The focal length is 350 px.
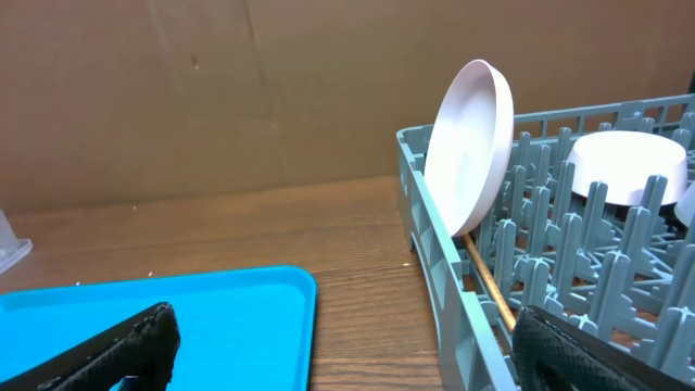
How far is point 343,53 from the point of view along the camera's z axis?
21.53 inches

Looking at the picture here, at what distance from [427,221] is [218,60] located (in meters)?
0.430

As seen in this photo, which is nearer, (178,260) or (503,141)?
(503,141)

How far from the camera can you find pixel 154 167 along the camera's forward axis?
2.116 ft

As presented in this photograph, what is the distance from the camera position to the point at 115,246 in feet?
1.745

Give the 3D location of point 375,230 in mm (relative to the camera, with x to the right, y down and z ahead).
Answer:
(41, 49, 474)

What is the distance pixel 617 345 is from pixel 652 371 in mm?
272

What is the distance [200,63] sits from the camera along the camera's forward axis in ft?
1.831

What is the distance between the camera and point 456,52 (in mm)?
541

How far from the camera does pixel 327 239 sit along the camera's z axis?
1.552 ft

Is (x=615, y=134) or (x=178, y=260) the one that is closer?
(x=615, y=134)

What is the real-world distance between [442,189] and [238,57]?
14.97 inches

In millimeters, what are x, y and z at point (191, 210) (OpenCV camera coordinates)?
(-267, 28, 615)

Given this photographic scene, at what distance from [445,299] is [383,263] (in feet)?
0.546

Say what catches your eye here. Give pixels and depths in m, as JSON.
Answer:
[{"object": "thin wooden chopstick", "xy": [489, 287], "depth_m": 0.308}]

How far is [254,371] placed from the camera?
0.296 meters

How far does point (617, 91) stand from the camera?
55.9 cm

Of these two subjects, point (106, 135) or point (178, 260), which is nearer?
point (178, 260)
